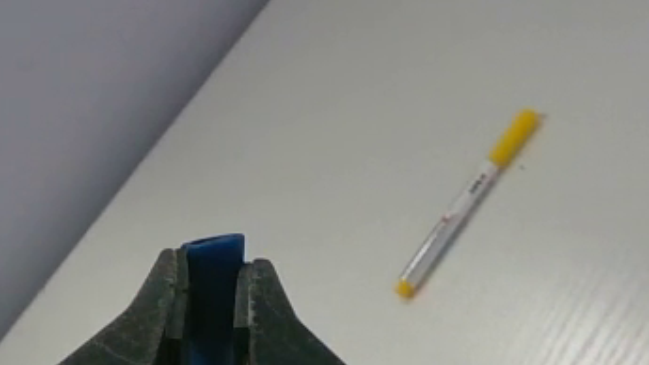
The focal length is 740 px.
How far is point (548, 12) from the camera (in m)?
0.52
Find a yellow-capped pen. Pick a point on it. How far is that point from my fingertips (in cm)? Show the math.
Where the fingertips would meet: pixel (239, 266), depth ~ 14.9 cm
Yellow-capped pen: pixel (527, 121), depth ~ 46.0 cm
Ahead = object depth - fingertip depth = 46.0 - 14.9 = 31.1 cm
Right of the fingertips ~ 17.3 cm
Down from the fingertips ~ -5.5 cm
Total distance = sqrt(ahead**2 + right**2 + down**2) = sqrt(31.1**2 + 17.3**2 + (-5.5)**2) = 36.0 cm
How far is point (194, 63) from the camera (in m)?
0.86
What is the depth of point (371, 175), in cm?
53.2
